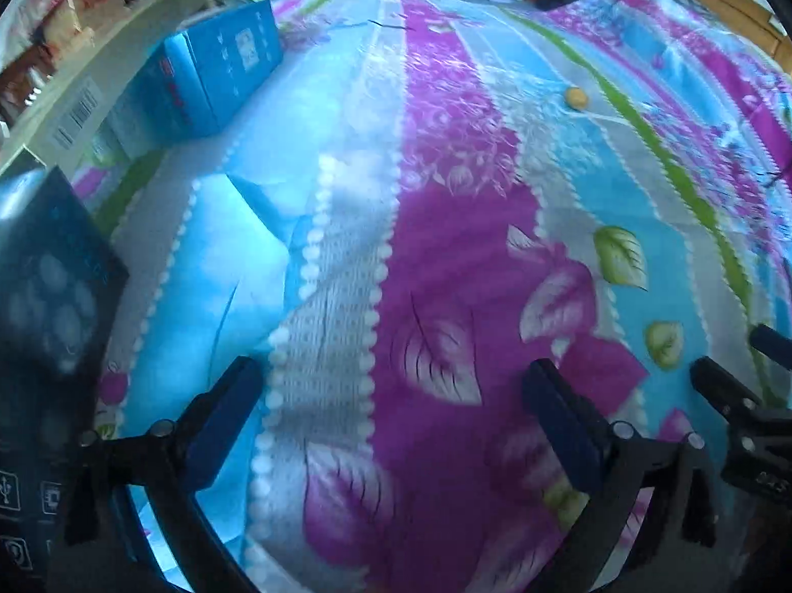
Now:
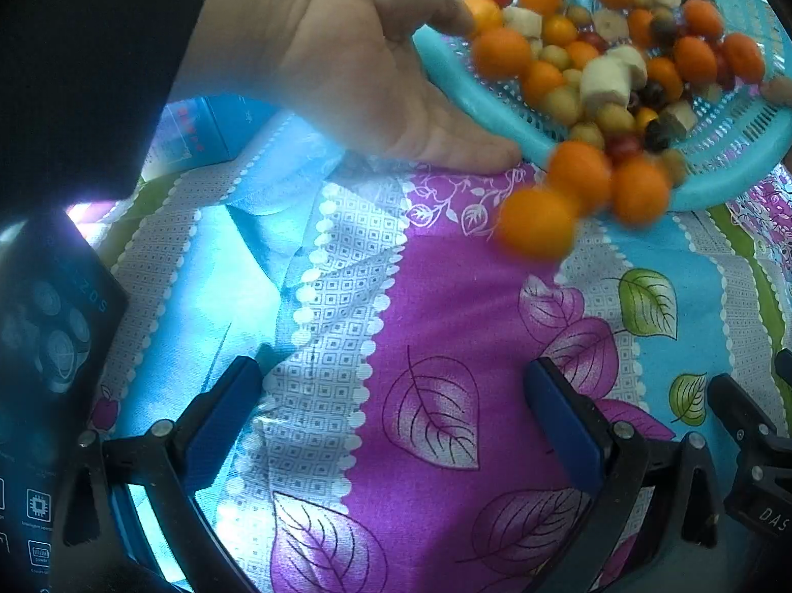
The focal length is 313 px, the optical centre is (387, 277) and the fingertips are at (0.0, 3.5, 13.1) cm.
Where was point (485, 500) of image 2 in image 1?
[491, 431]
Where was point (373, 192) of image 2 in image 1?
[365, 163]
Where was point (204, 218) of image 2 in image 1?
[204, 188]
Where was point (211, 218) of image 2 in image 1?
[212, 187]
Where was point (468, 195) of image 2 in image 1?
[452, 158]
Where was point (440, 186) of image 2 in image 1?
[426, 153]
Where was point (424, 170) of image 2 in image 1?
[409, 140]
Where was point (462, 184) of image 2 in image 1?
[446, 149]
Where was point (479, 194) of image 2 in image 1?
[462, 157]
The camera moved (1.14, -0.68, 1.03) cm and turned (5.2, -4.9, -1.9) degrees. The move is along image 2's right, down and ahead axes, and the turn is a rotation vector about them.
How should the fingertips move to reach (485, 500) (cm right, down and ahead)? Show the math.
Same point in image 1: (491, 431)
Lens distortion: too large to triangulate
Depth by eye ≈ 7.3 cm
Right of the camera ≈ 3.0 cm
Down from the camera ≈ 6.8 cm
Offset = (right, down, depth) - fingertips = (3.0, 6.8, 7.3) - (0.0, 3.5, 13.1) = (3.0, 3.3, -5.8) cm
Would closing now pinch that exact spot? no
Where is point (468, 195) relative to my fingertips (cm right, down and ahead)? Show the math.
Same point in image 1: (452, 158)
Lens distortion: too large to triangulate
Depth by eye ≈ 13.9 cm
Right of the camera ≈ 3.8 cm
Down from the camera ≈ -3.9 cm
Offset = (right, down, depth) - fingertips = (3.8, -3.9, 13.9) - (0.0, 3.5, 13.1) = (3.8, -7.4, 0.8) cm
Would closing now pinch that exact spot? no
